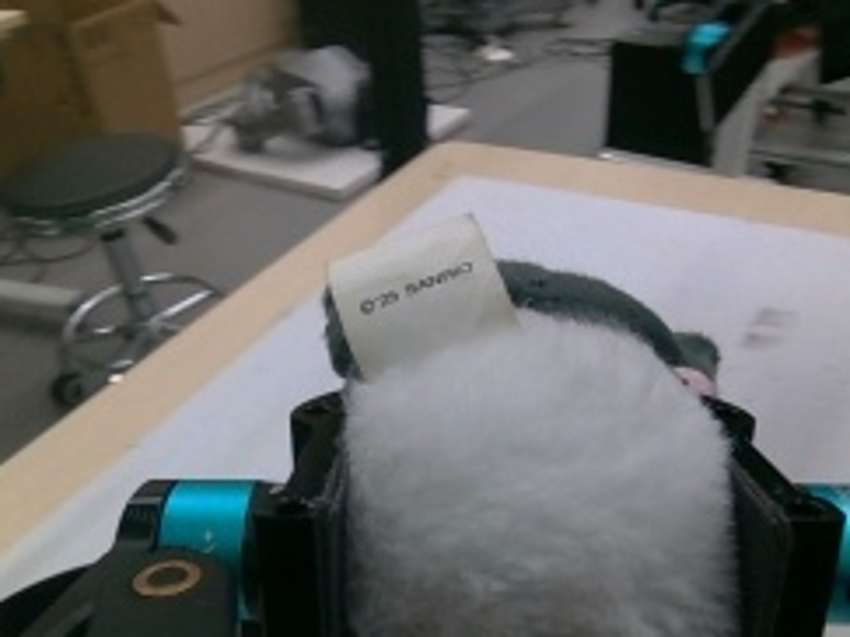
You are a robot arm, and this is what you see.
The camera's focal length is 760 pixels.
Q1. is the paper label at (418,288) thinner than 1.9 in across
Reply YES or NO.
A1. YES

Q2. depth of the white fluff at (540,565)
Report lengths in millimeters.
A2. 76 mm

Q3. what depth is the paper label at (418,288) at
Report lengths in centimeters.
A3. 9.9 cm

